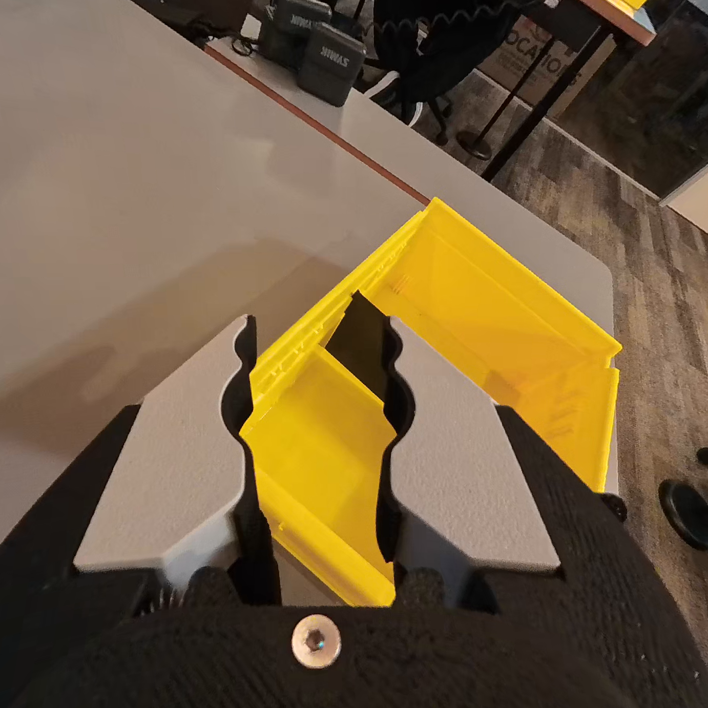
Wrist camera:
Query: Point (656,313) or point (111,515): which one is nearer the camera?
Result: point (111,515)
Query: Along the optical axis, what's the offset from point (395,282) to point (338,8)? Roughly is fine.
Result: 245 cm
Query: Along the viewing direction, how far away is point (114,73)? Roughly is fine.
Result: 44 cm
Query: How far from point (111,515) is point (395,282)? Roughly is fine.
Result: 39 cm
